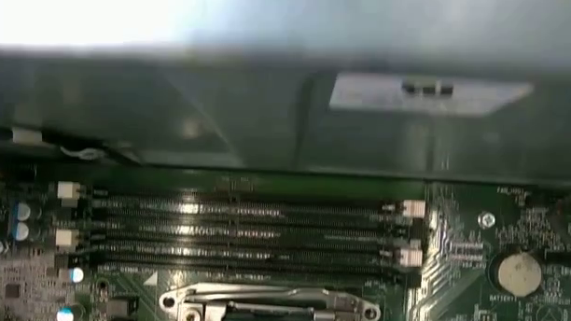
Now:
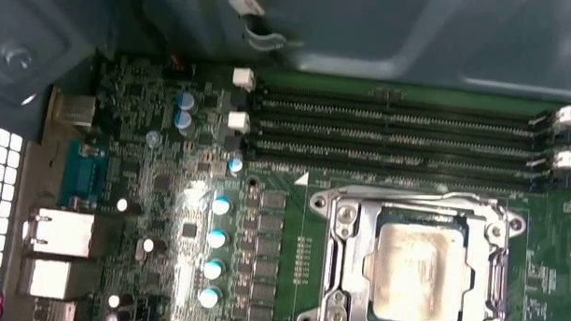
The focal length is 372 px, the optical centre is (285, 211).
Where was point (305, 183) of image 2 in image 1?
[155, 283]
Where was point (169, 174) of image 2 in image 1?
[19, 282]
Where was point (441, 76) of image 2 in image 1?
[283, 167]
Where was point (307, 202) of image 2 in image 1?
[157, 302]
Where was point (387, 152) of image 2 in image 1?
[235, 247]
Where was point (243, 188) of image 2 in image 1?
[94, 291]
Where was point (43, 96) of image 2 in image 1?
out of view
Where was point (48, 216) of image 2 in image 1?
out of view
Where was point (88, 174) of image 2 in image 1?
out of view
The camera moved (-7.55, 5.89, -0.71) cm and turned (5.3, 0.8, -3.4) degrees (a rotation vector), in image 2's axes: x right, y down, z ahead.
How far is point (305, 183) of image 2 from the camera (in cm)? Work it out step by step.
Match in image 1: (155, 283)
Lens distortion: small
Corrected for the turn = (155, 283) rotated by (-5.3, -0.8, 3.4) degrees = (141, 312)
Shift in x = 141 - 305 = -164 px
Pixels from centre = 141 - 285 = -144 px
Depth = (focal length · move right - pixels from centre · move ahead) / shift = (372 · (-7.55) - (-144) · (-0.71)) / (-164) = (-2808.6 - 102.24) / (-164) = -2910.84 / (-164) = 17.7 cm
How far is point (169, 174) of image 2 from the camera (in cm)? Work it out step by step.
Match in image 1: (19, 282)
Lens distortion: small
Corrected for the turn = (19, 282) rotated by (-5.3, -0.8, 3.4) degrees = (1, 303)
Shift in x = 1 - 169 = -168 px
Pixels from centre = 1 - 285 = -284 px
Depth = (focal length · move right - pixels from centre · move ahead) / shift = (372 · (-7.55) - (-284) · (-0.71)) / (-168) = (-2808.6 - 201.64) / (-168) = -3010.24 / (-168) = 17.9 cm
